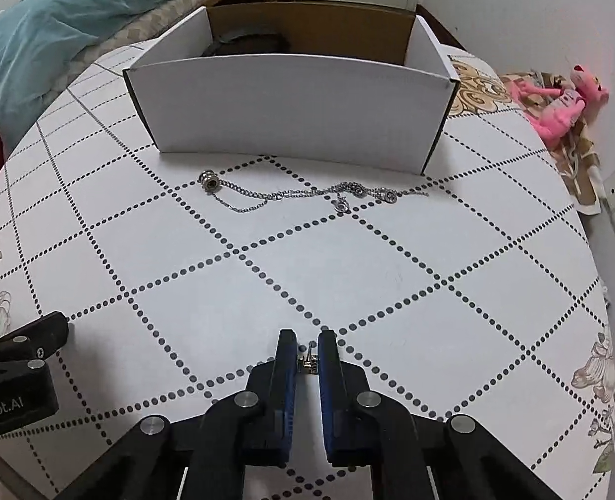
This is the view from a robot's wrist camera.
Guess how far the spot at (125, 365) is from the lens.
119 mm.
Depth-wise, the spot at (180, 220) or the spot at (226, 390): which comes first?
The spot at (226, 390).
Who is nearer to the camera, the spot at (146, 211) or the spot at (501, 285)?
The spot at (501, 285).
Tell me how far it is between the spot at (205, 164) and the spot at (495, 458).
200 mm.
How much more distant from the viewpoint is the spot at (205, 164) than the spot at (495, 458)?
131 mm.
Give the 3D distance separating the spot at (146, 211) and the spot at (226, 390).
113 mm.
